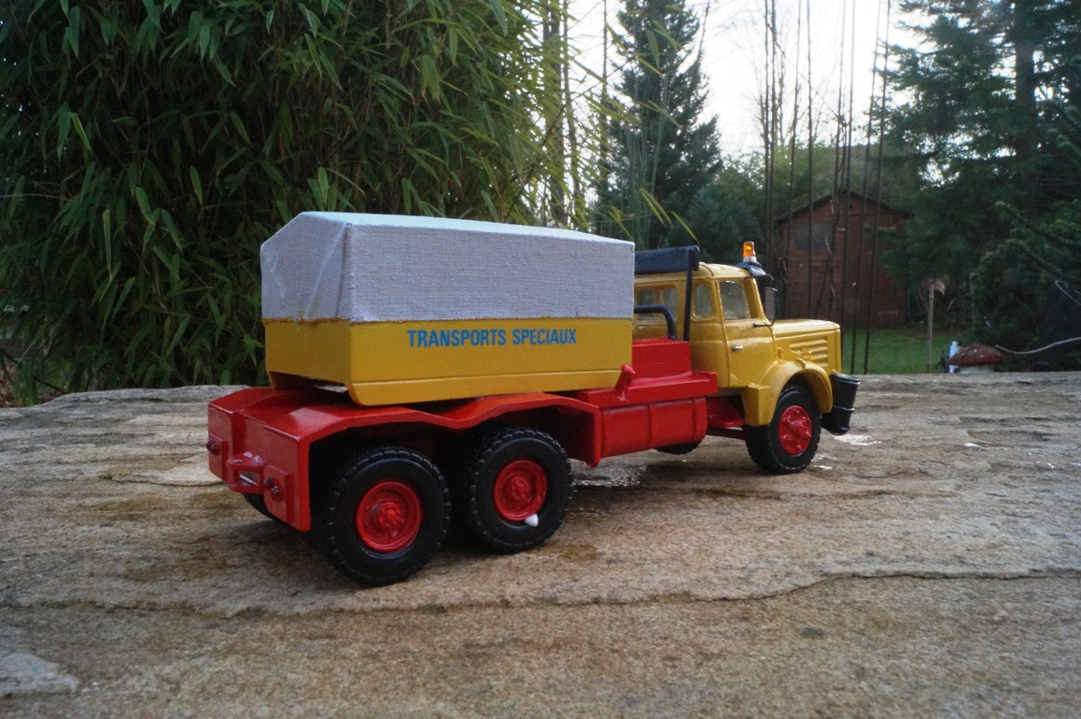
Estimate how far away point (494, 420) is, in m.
0.222
